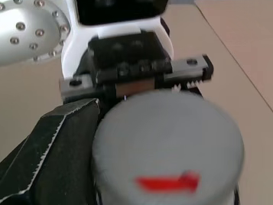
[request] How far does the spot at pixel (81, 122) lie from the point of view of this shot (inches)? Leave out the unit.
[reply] 3.5
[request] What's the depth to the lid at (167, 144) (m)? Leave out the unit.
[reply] 0.100
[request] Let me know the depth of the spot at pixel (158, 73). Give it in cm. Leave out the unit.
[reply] 13.9
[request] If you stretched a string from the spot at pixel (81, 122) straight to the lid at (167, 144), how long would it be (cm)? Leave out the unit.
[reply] 2.9
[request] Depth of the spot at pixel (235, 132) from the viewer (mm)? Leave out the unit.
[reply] 102
